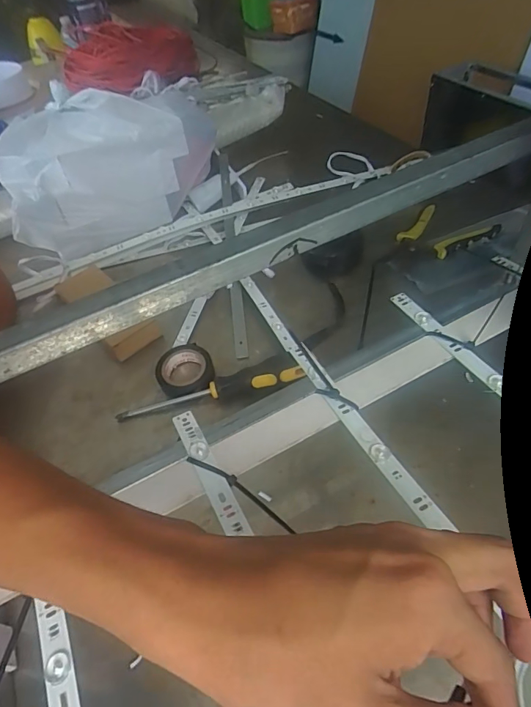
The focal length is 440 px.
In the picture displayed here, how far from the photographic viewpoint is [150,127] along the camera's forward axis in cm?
56.1

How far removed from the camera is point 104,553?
0.154m

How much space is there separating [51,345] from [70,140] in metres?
0.432

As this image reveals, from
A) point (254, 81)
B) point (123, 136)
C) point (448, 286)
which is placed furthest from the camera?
point (254, 81)

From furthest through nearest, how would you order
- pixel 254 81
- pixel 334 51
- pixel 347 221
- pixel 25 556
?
pixel 334 51 > pixel 254 81 > pixel 347 221 > pixel 25 556

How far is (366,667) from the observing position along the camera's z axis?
0.133 m

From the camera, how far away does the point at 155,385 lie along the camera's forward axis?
0.475 m

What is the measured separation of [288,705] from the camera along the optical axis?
0.131m

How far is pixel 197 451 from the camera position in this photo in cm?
29.9

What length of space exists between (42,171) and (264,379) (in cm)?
40.3

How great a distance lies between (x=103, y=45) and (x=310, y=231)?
3.063 feet

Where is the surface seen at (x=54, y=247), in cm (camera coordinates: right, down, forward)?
(-29.2, -14.7, 61.2)

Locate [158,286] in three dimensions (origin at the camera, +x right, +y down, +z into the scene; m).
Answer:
(-0.063, -0.040, 0.262)

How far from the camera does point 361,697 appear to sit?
13.1 cm

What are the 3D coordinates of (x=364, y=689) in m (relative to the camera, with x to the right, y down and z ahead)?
(0.029, 0.100, 0.131)

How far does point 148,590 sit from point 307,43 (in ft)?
7.610

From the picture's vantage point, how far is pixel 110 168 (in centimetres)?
57.9

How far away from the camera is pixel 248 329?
1.653ft

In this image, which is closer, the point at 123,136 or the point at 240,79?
the point at 123,136

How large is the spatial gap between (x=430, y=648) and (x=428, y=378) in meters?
0.313

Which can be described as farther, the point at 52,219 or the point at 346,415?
the point at 52,219

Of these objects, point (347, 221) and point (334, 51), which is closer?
point (347, 221)

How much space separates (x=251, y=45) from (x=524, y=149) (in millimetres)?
2304
